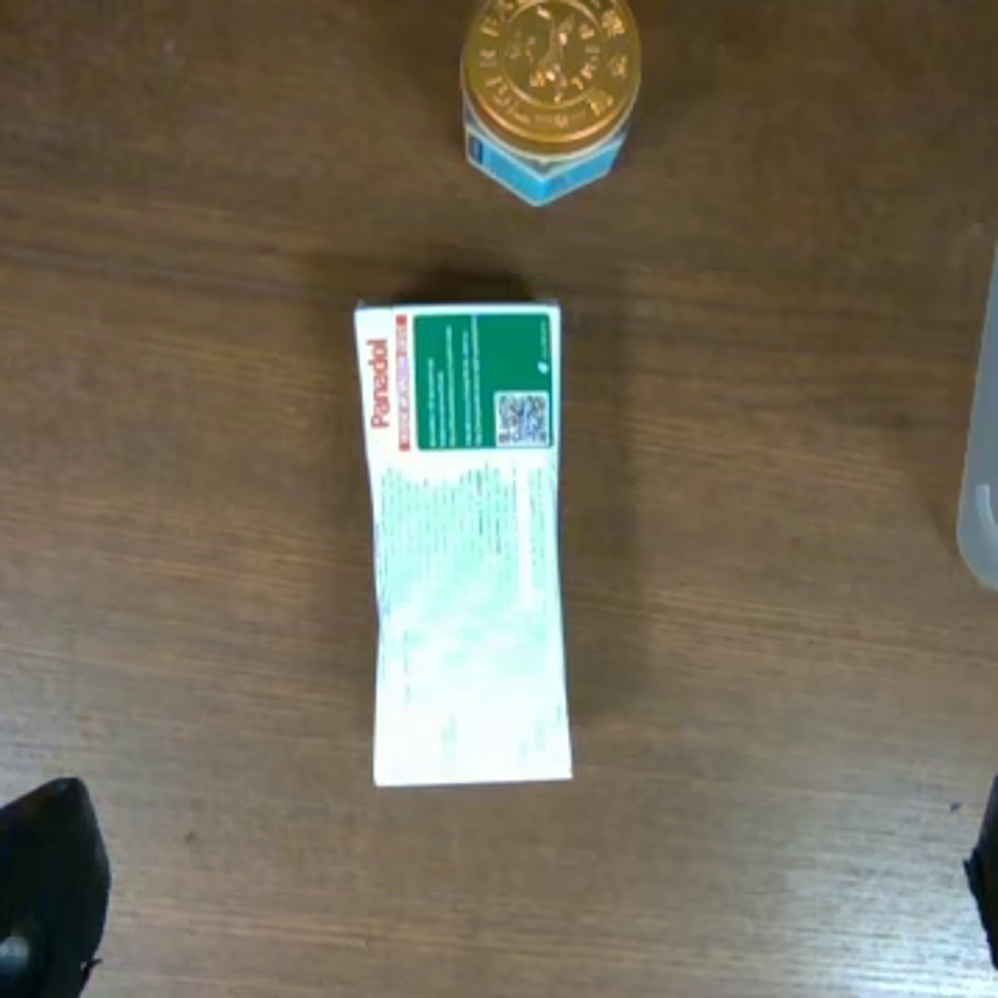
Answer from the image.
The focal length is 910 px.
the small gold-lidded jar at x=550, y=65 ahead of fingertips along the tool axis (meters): 0.15
